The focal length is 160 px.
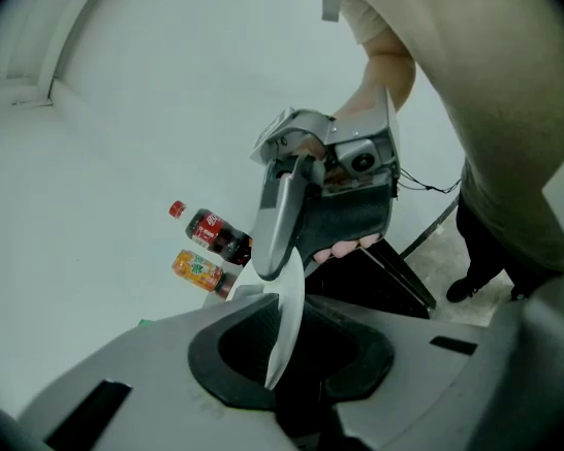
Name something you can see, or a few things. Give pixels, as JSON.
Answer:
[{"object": "plate", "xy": [285, 309]}]

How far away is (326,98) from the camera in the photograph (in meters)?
0.482

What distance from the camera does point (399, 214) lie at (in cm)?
74.4

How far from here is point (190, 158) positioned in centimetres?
56.5

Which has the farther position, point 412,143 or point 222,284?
point 412,143

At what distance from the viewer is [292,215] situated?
117mm

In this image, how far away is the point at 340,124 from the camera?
0.347ft

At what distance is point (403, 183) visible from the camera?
0.666 meters

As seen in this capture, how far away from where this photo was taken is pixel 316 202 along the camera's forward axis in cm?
13.7

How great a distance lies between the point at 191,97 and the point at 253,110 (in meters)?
0.261

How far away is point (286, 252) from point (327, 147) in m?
0.088

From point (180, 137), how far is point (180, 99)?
0.159 metres

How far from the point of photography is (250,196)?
658 millimetres

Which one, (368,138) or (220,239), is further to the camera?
(220,239)

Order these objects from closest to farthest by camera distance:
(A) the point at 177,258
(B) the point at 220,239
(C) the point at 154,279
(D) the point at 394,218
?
(B) the point at 220,239, (A) the point at 177,258, (C) the point at 154,279, (D) the point at 394,218

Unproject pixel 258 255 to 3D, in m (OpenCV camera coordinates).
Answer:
(-0.018, 0.023, 0.117)

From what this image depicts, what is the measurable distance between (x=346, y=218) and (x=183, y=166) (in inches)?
27.66

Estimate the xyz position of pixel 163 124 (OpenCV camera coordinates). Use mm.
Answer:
(-494, -419, 484)
